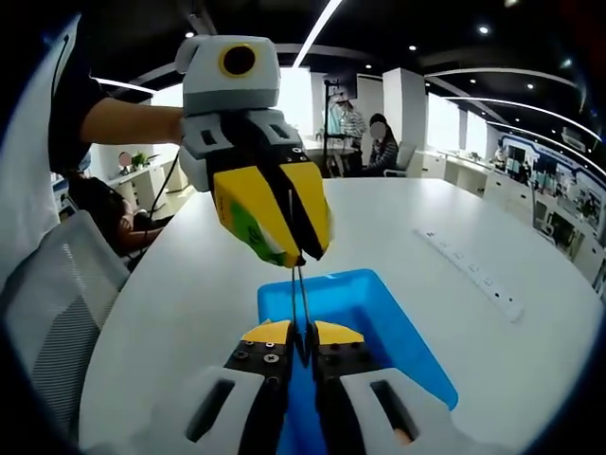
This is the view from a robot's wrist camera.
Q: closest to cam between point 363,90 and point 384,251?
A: point 384,251
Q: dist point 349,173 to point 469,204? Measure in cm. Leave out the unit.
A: 175.6
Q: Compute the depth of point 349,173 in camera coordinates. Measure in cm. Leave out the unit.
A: 220.9
